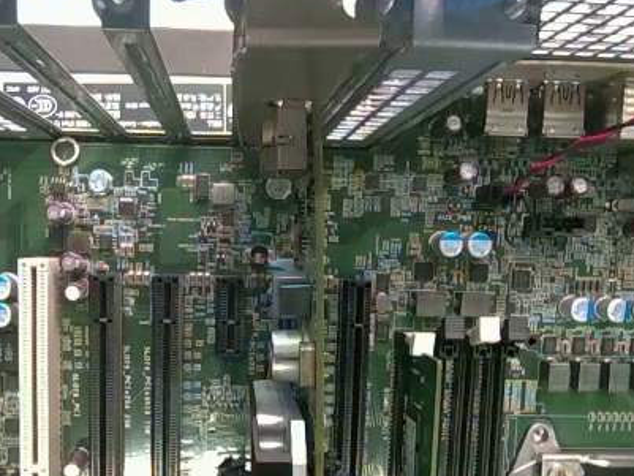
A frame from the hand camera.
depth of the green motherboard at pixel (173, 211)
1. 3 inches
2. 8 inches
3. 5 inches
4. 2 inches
2. 8 inches
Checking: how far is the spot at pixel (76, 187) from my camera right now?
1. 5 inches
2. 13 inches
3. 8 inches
3. 8 inches
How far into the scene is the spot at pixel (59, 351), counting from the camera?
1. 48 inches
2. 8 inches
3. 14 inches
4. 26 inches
2. 8 inches
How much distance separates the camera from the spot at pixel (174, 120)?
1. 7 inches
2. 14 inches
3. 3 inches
1. 7 inches
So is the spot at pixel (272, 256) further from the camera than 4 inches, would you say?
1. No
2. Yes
2. Yes
